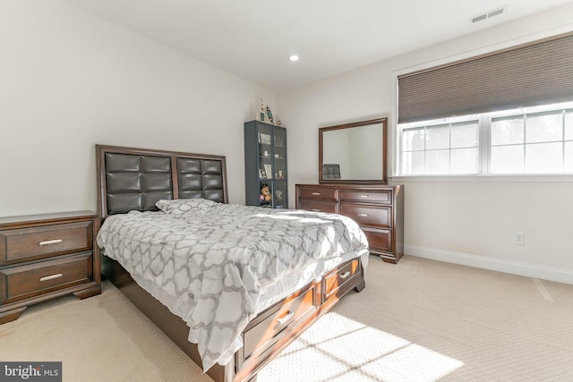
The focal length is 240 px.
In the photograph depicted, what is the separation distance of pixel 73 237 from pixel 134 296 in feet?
2.45

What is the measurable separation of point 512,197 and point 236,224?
294 cm

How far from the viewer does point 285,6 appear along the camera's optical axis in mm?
2365

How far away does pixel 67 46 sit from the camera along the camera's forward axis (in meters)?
2.35

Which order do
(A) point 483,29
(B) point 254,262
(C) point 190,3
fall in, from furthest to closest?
(A) point 483,29
(C) point 190,3
(B) point 254,262

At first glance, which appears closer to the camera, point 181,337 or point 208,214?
point 181,337

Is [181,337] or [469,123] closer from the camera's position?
[181,337]

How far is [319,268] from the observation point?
5.45 feet

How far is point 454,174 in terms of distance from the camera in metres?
2.99

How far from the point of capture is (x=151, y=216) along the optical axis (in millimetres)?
2355

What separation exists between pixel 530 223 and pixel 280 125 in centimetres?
368

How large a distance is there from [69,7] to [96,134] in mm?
1198

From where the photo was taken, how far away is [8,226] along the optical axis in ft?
5.70

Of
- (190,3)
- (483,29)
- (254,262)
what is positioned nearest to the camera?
(254,262)

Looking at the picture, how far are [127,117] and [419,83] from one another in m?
3.59

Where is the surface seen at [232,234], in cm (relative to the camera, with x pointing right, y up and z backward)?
(-35, -28, -156)

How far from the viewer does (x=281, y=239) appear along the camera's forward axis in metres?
1.49

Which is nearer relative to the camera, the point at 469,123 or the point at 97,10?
the point at 97,10

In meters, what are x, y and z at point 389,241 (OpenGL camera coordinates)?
(1.27, -0.63, -3.02)

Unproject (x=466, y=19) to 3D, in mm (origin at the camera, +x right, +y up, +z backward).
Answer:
(1879, 1790, -2549)

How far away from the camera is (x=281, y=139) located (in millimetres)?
4488

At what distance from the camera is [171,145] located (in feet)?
10.3

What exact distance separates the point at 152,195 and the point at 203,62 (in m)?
2.04
